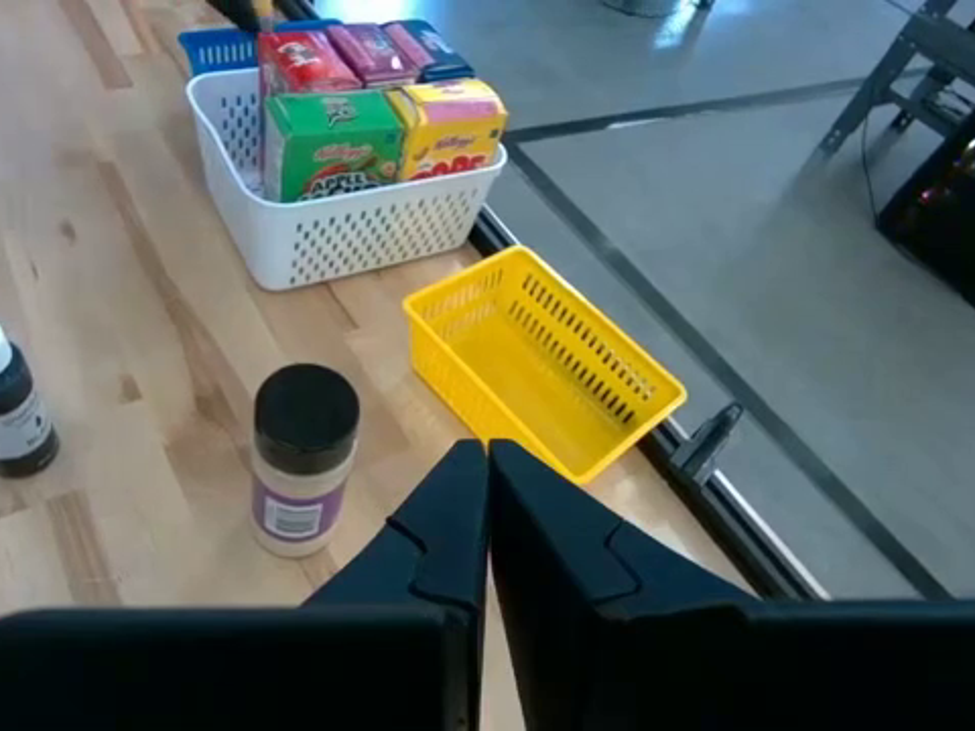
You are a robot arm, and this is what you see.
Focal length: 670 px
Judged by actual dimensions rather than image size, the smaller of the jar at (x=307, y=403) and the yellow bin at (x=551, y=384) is the jar.
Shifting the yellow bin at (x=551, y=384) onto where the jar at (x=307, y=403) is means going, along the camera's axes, 5.2 in to the left, 0.1 in down and 6.9 in back.
